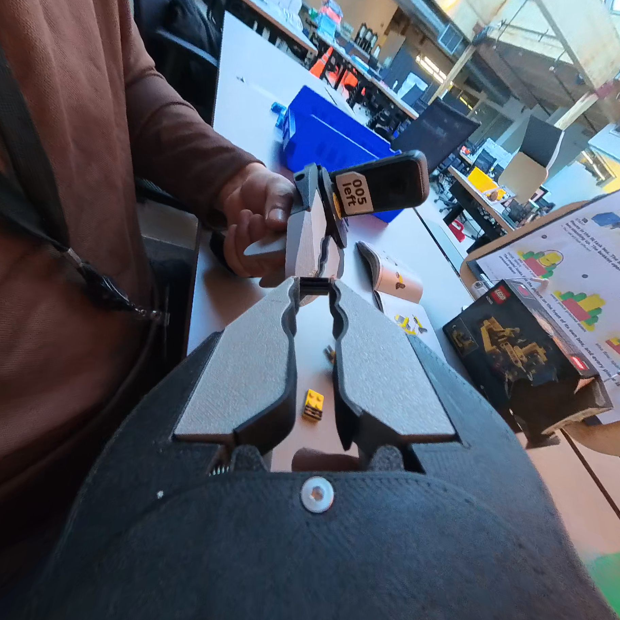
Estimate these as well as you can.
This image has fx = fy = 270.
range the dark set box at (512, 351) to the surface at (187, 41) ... 1398 mm.
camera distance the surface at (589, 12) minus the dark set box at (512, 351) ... 3558 mm.
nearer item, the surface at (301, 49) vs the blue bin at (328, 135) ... The blue bin at (328, 135).
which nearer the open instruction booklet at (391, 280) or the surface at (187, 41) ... The open instruction booklet at (391, 280).
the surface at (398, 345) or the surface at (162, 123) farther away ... The surface at (162, 123).
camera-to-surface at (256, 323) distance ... 100 mm.
